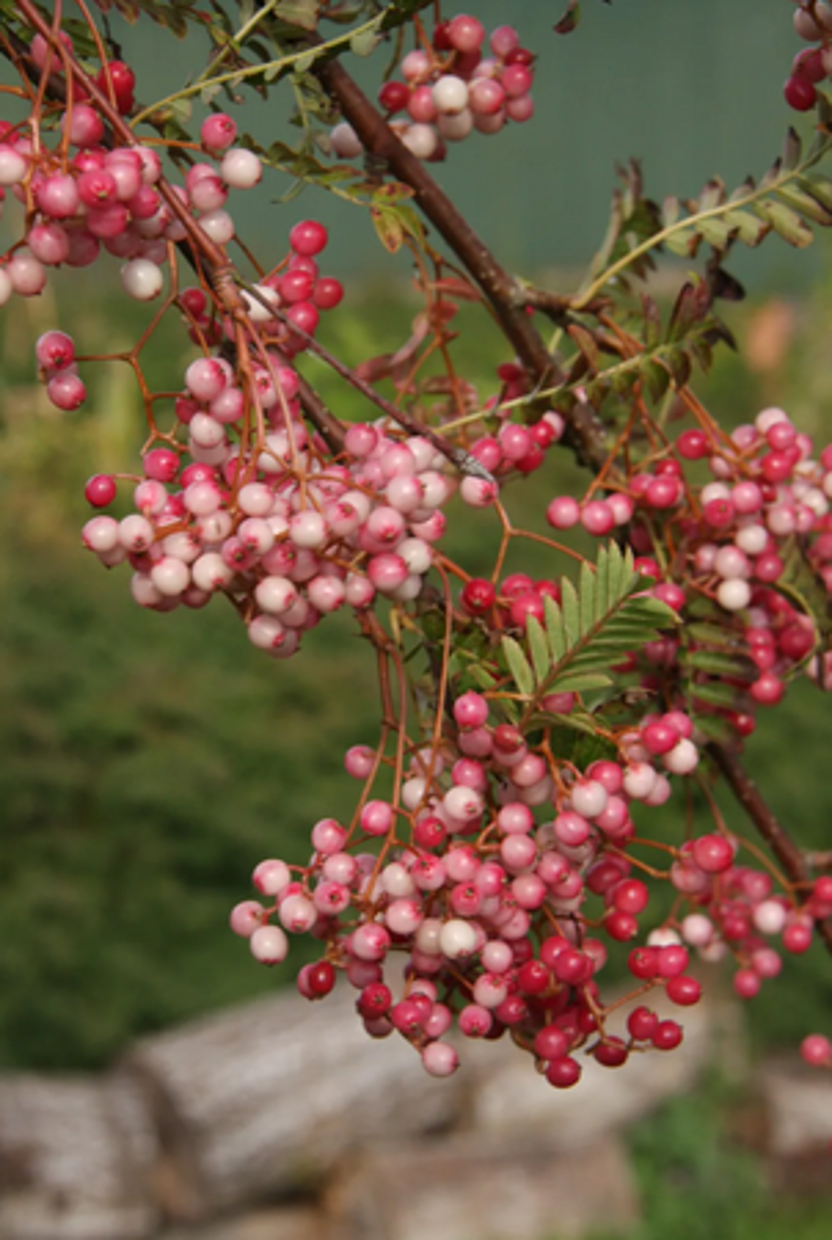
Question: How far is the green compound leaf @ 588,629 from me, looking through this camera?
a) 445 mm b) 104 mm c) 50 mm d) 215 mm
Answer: a)

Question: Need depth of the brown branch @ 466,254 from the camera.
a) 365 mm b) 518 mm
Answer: b)

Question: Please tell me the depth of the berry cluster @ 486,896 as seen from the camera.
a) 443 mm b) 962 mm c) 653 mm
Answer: a)

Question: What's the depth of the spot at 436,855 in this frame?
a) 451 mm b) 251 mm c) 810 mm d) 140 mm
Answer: a)

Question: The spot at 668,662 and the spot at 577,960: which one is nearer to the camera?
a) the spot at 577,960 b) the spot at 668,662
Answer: a)

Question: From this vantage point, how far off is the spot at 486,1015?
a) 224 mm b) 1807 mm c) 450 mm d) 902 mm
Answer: c)

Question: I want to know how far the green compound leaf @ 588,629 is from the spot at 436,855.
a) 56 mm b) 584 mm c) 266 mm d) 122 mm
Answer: a)

